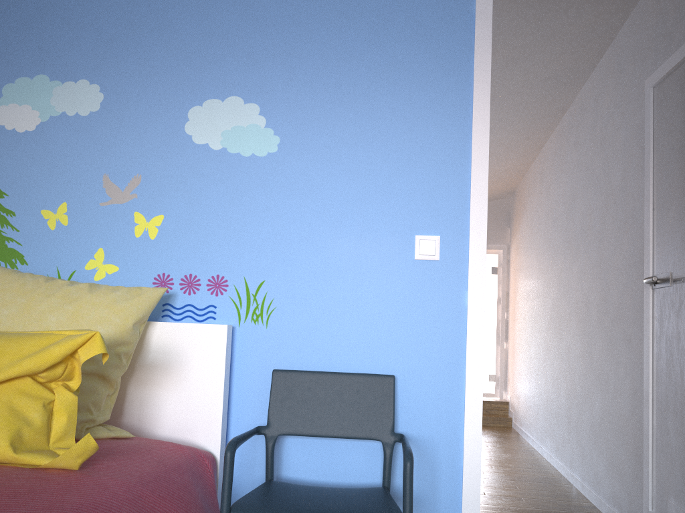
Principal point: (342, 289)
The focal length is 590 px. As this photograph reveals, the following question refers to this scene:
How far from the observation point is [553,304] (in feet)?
17.9

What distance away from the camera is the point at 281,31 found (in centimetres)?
206

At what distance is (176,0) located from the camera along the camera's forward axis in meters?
2.12

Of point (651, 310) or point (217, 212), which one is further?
point (651, 310)

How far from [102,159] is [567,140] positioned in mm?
4204

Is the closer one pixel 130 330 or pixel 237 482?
pixel 130 330

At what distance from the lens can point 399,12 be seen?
6.59 feet

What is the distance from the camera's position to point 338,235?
197 cm

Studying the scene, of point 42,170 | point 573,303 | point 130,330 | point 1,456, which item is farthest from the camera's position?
point 573,303

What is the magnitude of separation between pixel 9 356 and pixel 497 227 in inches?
300

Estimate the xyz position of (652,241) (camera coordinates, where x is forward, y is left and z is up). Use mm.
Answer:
(2731, -1429, 220)

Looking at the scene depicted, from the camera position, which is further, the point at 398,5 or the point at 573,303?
the point at 573,303

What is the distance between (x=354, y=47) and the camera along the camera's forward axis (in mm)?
2021

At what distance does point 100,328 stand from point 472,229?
1.18 metres

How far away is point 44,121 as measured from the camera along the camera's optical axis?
215cm

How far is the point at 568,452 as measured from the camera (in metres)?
4.75

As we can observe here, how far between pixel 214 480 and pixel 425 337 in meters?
0.79

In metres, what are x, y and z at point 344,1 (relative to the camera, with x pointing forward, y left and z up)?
(2.04, -0.01, 0.99)

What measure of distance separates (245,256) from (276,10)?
34.3 inches

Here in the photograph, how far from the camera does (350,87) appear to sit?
201cm

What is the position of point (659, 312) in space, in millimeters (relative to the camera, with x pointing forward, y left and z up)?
(2639, -1411, -104)

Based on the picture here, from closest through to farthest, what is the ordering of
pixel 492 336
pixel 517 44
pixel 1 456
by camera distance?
1. pixel 1 456
2. pixel 517 44
3. pixel 492 336

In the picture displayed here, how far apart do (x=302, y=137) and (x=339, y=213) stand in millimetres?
294
